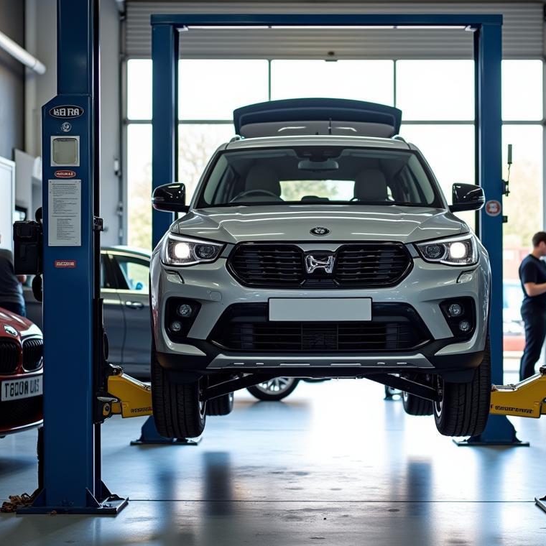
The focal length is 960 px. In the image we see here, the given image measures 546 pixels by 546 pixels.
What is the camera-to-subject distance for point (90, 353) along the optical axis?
4.70 m

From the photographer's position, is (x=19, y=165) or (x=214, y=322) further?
(x=19, y=165)

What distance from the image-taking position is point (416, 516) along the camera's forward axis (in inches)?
179

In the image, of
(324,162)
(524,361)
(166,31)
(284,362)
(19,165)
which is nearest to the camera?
(284,362)

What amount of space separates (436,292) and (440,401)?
0.69 m

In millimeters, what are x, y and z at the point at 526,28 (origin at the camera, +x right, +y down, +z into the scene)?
(4271, -4113, 16093)

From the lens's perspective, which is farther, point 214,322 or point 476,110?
point 476,110

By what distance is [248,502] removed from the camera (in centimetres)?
487

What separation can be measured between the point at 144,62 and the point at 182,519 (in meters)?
12.9

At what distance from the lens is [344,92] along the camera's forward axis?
16.2 metres

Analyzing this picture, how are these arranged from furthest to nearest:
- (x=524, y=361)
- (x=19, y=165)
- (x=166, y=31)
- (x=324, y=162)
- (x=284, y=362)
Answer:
(x=19, y=165)
(x=524, y=361)
(x=166, y=31)
(x=324, y=162)
(x=284, y=362)

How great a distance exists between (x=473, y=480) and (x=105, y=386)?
2.20 m

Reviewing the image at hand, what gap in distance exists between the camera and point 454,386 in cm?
446

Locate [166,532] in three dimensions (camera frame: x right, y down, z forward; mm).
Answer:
(-473, 1151, 4237)

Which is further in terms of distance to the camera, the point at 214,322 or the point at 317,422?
the point at 317,422

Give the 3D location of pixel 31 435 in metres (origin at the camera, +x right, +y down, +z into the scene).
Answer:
(-1.89, 1.27, 7.53)

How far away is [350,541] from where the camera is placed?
406 centimetres

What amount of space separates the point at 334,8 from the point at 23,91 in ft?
17.2

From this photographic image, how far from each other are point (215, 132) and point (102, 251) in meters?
7.19

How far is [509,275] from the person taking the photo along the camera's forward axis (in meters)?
16.8

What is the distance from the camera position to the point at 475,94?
7215mm

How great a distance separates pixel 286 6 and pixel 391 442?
10755 mm

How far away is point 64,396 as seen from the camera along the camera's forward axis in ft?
15.4
